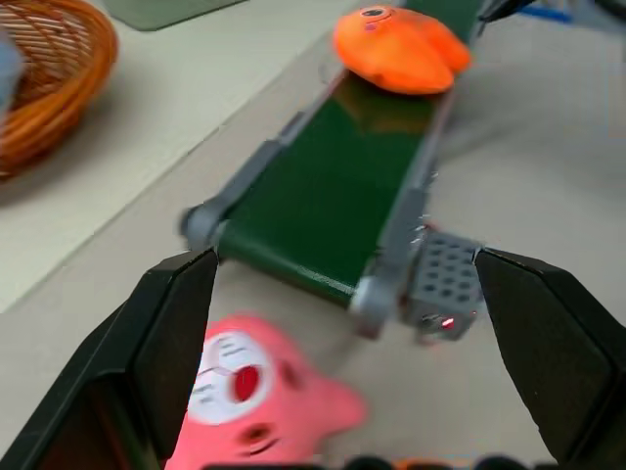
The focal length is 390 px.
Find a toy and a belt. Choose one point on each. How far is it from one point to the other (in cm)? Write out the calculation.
Toy: pixel (396, 49), depth: about 28.6 cm
Belt: pixel (336, 191), depth: about 22.8 cm
Difference across the image: about 12.3 cm
Depth difference = 28.6 - 22.8 = 5.8 cm
Straight-line distance = sqrt(difference across the image^2 + depth difference^2) = sqrt(12.3^2 + 5.8^2) = 13.6 cm
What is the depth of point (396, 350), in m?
0.23
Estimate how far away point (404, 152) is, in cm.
25.3
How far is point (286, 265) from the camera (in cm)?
19.7
